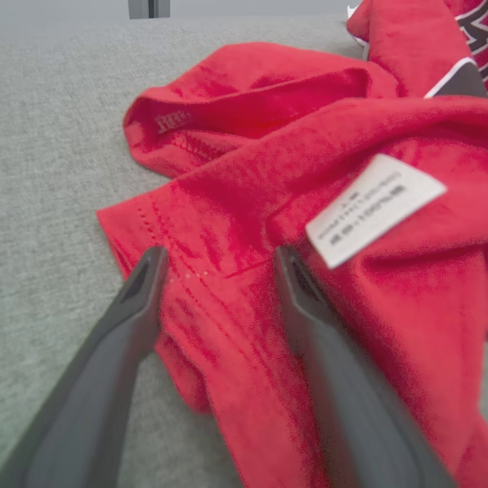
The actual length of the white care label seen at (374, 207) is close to 3.0 centimeters.
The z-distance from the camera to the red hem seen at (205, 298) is 9.5 centimeters.
